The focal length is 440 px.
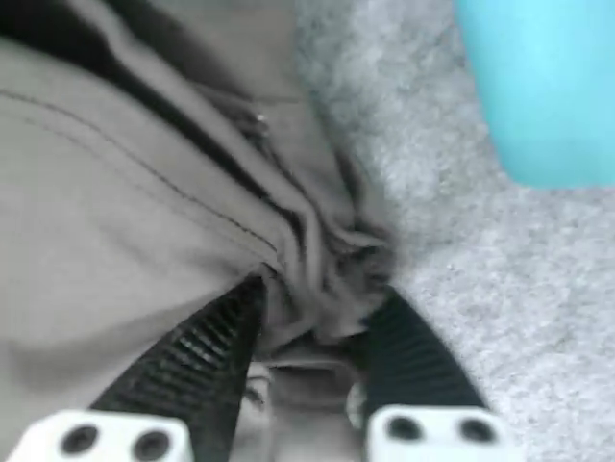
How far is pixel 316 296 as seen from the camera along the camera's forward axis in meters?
0.12

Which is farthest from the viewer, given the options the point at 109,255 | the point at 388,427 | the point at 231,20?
the point at 109,255

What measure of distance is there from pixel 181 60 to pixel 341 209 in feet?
0.19

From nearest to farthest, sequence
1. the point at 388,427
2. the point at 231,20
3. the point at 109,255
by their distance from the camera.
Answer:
the point at 388,427
the point at 231,20
the point at 109,255

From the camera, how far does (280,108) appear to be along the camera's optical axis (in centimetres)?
11.8

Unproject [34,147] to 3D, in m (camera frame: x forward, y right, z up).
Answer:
(0.125, -0.077, 0.022)

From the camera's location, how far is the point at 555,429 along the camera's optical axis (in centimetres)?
14.8

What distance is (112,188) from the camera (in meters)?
0.13

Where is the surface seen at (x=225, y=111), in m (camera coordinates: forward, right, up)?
(0.120, -0.021, 0.032)

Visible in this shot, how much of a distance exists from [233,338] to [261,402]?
0.04 m

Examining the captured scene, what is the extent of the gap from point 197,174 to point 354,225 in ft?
0.15

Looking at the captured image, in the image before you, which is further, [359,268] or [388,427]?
[359,268]

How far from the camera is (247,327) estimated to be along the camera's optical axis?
111 millimetres

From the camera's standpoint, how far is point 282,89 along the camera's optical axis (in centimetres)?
11.6

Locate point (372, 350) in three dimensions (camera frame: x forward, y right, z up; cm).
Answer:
(9.7, 1.6, -2.8)

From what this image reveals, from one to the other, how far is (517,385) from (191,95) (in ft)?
0.42

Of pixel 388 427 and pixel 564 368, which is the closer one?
pixel 388 427

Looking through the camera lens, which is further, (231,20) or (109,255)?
(109,255)

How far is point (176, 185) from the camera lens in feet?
0.41

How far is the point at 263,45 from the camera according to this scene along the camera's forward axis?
113 mm

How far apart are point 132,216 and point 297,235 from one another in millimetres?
51

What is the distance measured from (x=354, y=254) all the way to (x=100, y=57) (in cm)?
8.6

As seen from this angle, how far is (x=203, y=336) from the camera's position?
0.10m
